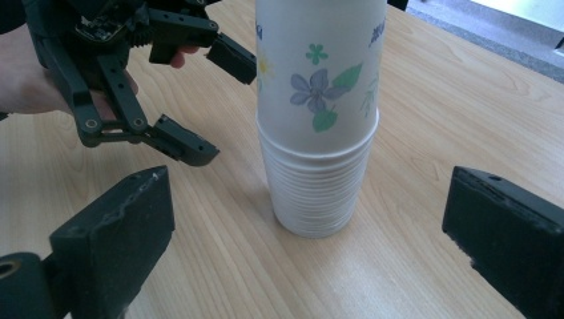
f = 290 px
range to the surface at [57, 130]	13.5 inches
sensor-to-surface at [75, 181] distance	11.6 inches
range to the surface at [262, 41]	4.9 inches
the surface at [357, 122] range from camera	5.6 inches
